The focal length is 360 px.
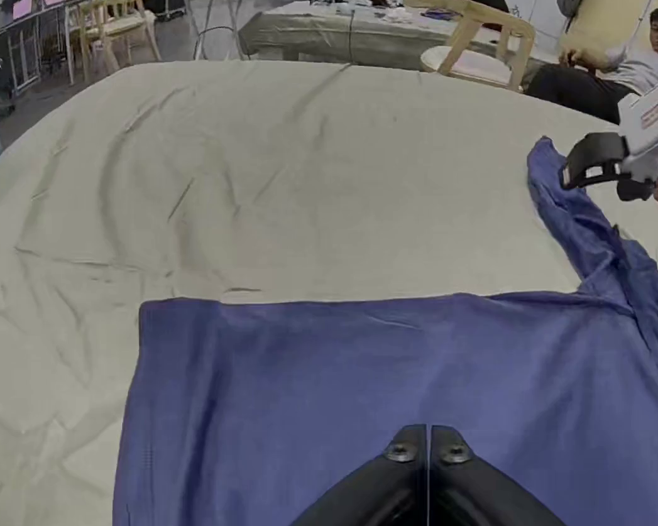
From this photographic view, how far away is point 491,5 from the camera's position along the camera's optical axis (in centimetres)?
211.3

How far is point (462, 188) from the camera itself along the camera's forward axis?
40.3cm

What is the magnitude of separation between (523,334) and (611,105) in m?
1.46

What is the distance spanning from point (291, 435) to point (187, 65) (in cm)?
87.8

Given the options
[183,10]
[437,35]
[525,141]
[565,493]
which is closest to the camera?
[565,493]

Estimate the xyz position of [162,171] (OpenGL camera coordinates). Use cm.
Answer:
(-20.7, 10.7, -40.6)

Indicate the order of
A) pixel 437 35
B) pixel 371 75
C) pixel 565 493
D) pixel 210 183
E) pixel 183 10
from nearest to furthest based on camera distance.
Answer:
pixel 565 493
pixel 210 183
pixel 371 75
pixel 437 35
pixel 183 10

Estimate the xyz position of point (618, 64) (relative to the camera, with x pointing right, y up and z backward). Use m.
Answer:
(1.331, 1.025, -1.159)

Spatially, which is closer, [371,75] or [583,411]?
[583,411]

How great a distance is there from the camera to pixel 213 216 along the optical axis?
0.35 m

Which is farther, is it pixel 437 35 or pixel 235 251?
pixel 437 35

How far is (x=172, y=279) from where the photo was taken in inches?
11.36

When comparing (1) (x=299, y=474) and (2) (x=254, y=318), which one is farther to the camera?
(2) (x=254, y=318)

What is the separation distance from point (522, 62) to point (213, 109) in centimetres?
99.1

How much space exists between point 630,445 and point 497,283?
0.596 feet

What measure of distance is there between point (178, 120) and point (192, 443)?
1.557 ft

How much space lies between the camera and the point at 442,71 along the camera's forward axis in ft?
3.45

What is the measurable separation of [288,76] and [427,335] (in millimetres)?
636

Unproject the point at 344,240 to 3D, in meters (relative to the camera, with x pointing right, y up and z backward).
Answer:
(0.014, 0.021, -0.327)

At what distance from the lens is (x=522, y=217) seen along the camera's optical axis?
368mm

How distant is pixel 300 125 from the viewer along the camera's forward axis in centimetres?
50.1

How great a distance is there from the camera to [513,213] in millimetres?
371

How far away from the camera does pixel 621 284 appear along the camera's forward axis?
278 mm
